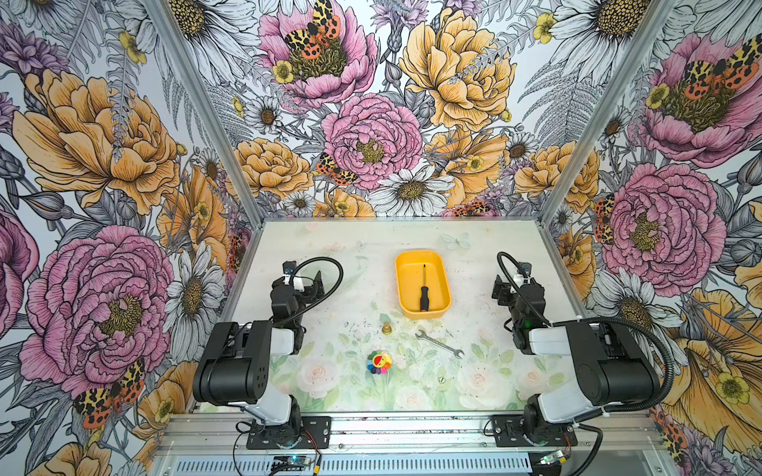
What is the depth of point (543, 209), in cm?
124.4
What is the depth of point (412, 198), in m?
1.204
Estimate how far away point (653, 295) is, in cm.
77.0
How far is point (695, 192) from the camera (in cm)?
66.4
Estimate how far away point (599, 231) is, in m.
0.969
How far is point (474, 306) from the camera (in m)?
0.990
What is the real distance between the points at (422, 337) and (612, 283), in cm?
59.8
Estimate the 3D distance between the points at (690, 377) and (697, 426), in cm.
10.2
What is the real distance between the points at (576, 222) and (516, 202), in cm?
23.2
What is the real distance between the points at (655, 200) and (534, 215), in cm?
52.0
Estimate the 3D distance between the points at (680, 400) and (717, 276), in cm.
30.7
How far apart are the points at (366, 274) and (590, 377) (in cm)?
72.9
